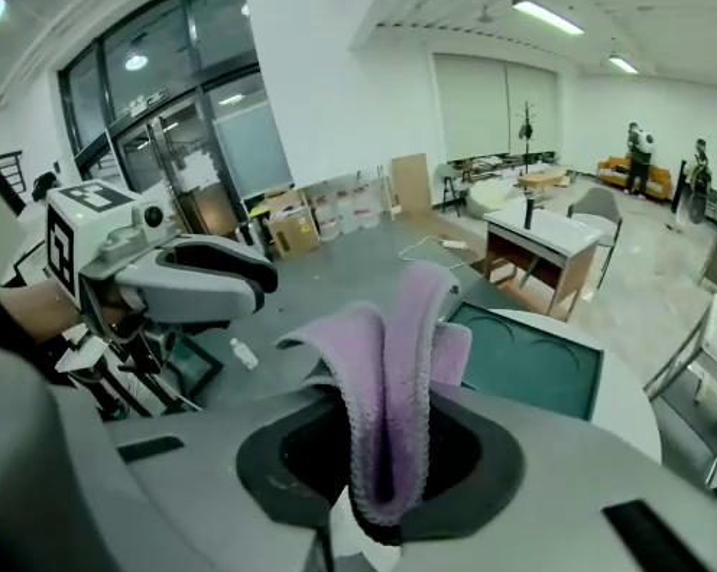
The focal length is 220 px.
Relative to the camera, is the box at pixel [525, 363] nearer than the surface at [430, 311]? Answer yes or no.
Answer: No.
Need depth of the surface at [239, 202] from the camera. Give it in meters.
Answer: 3.012m.
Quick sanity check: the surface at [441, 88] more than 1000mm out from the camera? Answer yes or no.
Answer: Yes.
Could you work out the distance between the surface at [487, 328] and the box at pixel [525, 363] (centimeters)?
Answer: 8.1cm.
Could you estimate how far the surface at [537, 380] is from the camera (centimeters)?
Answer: 21.7cm.
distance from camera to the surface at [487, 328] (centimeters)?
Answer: 30.9cm.
